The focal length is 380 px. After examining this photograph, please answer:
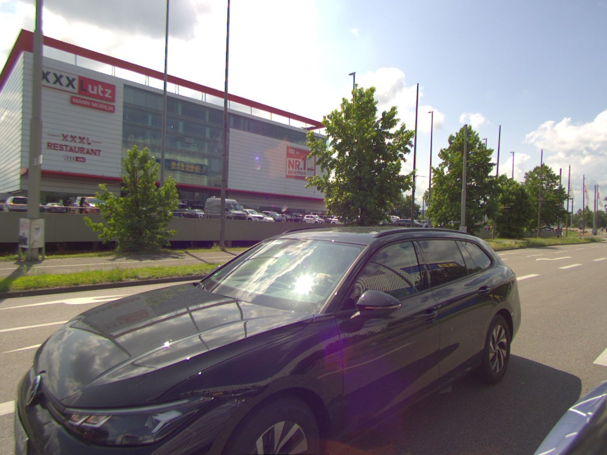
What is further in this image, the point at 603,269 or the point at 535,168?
the point at 535,168

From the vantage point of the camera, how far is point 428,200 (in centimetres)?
3658

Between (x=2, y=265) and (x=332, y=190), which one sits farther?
(x=332, y=190)

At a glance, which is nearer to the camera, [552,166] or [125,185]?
[125,185]

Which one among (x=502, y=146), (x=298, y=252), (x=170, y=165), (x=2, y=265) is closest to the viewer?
(x=298, y=252)

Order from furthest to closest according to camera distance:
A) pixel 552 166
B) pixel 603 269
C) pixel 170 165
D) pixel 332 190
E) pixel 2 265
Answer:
pixel 170 165 → pixel 552 166 → pixel 332 190 → pixel 603 269 → pixel 2 265

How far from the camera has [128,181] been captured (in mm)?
14797

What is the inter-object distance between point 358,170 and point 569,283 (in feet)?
50.6

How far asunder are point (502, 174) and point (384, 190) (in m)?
17.2

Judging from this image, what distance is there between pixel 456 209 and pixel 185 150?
5982cm

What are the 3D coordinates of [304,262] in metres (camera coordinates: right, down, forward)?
(0.01, 0.37, 4.12)

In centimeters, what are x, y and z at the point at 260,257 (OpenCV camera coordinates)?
(-40, 26, 340)

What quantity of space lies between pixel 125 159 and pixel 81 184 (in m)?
57.9

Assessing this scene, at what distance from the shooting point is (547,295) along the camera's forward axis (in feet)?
27.8

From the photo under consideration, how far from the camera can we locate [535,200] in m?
54.0

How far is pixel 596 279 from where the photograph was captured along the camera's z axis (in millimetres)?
11312

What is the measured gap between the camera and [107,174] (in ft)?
218

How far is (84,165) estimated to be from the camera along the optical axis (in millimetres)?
63762

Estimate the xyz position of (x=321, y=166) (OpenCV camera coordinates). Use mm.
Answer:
(1151, -3907, 25114)

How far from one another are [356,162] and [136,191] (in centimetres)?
1379

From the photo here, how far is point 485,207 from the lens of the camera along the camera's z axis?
109 ft

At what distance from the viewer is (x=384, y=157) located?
82.7 feet

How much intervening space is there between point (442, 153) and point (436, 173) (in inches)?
120
